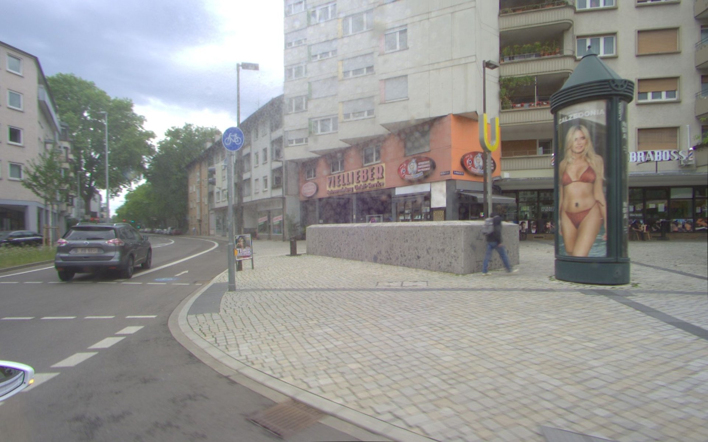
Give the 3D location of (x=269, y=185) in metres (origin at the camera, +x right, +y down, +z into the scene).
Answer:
(-8.68, -4.18, 36.95)

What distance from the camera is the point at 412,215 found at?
21855 millimetres

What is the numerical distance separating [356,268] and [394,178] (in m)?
12.1

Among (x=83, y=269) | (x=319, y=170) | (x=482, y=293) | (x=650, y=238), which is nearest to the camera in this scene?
(x=482, y=293)

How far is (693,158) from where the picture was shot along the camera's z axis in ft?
66.9

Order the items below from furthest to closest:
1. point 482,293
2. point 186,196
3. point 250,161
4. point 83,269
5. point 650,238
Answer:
point 186,196 > point 250,161 > point 650,238 > point 83,269 > point 482,293

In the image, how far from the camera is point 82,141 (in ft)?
206

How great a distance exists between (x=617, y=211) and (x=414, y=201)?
13.4m

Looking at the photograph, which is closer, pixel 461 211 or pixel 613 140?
pixel 613 140

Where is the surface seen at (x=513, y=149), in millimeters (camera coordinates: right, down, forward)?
(10501, -4960, 23953)

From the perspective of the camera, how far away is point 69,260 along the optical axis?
10043 mm

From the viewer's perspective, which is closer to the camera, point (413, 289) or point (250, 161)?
point (413, 289)

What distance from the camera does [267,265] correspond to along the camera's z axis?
1427 centimetres

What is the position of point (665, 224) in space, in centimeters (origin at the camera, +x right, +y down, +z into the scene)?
(1758, -15, 2044)

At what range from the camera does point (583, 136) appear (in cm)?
826

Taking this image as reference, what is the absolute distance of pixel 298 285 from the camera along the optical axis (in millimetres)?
9459

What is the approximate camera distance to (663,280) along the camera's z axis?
28.7ft

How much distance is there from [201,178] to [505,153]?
2049 inches

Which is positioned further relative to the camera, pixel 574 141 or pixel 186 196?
pixel 186 196

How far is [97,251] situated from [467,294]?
10087mm

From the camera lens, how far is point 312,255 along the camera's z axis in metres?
16.8

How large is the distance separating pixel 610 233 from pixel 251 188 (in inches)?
1609

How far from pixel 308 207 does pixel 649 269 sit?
27.6 metres
